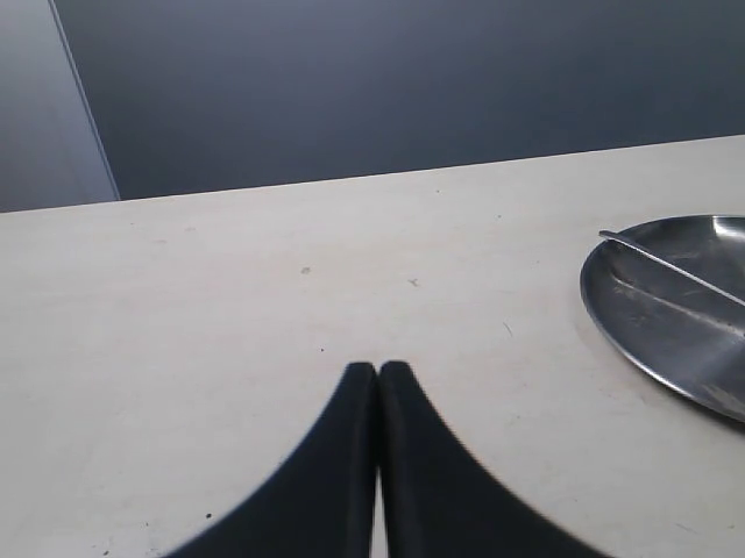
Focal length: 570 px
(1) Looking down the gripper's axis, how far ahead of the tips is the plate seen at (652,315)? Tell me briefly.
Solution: About 279 mm, forward only.
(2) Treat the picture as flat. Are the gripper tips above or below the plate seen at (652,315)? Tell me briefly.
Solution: The gripper tips appear below the plate seen at (652,315) in the picture.
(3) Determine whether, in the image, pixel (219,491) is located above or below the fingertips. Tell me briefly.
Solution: Pixel (219,491) appears below the fingertips in the image.
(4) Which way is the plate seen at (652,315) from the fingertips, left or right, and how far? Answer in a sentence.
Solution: It comes to 205 mm to the right.
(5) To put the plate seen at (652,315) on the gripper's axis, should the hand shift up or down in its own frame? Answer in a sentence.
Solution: It's down.
